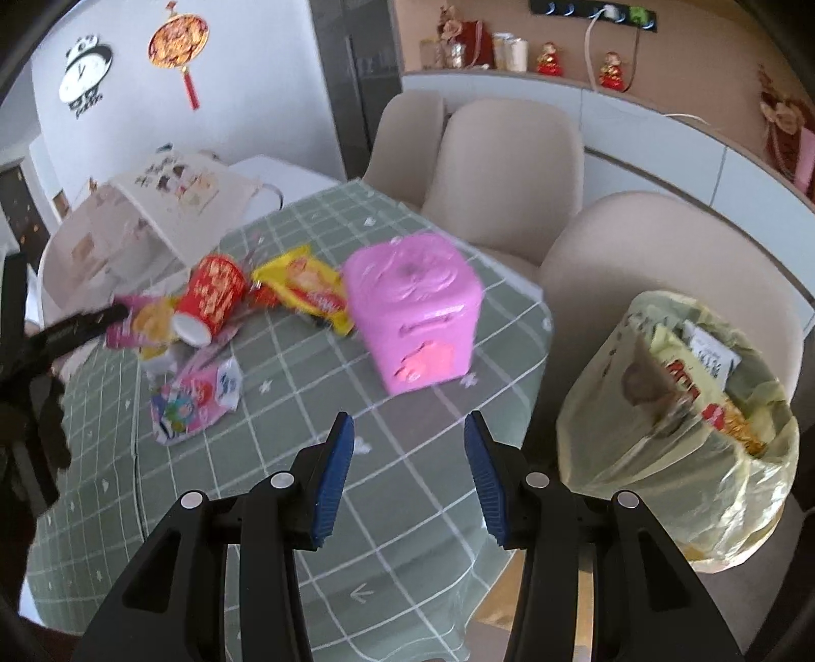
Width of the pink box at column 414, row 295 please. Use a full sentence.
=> The pink box at column 414, row 295 measures 3.0 inches across.
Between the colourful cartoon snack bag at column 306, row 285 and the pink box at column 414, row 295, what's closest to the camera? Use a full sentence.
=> Between the colourful cartoon snack bag at column 306, row 285 and the pink box at column 414, row 295, the one more in the foreground is the pink box.
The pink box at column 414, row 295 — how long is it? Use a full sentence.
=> A ruler laid along the pink box at column 414, row 295 would read about 4.2 inches.
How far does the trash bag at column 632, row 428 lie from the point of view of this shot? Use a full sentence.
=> The trash bag at column 632, row 428 appears at a camera distance of 6.4 inches.
